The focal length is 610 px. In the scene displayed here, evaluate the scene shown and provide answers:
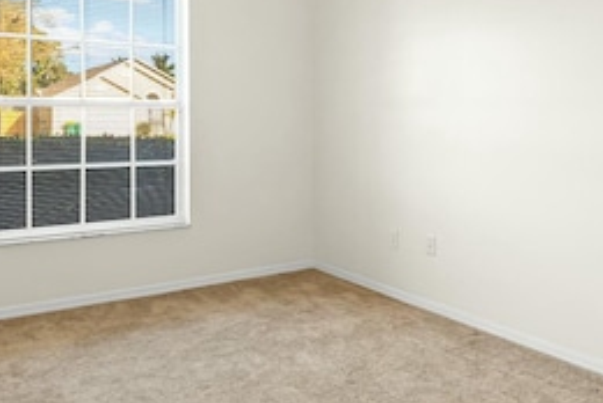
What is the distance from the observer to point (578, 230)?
10.6 ft

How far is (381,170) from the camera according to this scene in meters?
4.37

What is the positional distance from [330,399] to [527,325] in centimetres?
128

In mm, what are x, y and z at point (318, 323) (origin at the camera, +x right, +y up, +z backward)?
(87, -683, -3837)

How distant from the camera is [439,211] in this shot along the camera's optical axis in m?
3.98

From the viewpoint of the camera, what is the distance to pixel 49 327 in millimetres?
3648

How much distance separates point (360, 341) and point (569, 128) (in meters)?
1.58

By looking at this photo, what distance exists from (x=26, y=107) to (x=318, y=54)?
224 centimetres

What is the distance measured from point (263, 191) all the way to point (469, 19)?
2.00 metres

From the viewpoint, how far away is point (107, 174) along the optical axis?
417 centimetres

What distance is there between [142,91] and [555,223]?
275cm

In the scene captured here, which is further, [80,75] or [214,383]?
[80,75]

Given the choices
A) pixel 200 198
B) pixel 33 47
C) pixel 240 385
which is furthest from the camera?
pixel 200 198

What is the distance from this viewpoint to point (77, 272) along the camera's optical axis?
13.1 ft

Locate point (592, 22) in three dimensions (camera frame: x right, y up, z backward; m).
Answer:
(1.43, 0.90, -3.01)

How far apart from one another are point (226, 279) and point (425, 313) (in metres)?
1.45

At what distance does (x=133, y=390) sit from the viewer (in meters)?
2.92

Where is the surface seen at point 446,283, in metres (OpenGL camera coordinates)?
(0.87, -0.46, -3.98)

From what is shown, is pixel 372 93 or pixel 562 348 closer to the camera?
pixel 562 348

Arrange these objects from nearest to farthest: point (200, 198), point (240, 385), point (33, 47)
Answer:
point (240, 385)
point (33, 47)
point (200, 198)

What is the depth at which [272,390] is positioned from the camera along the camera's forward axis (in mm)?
2966

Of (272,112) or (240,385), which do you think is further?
(272,112)

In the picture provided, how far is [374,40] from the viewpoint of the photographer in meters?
4.28
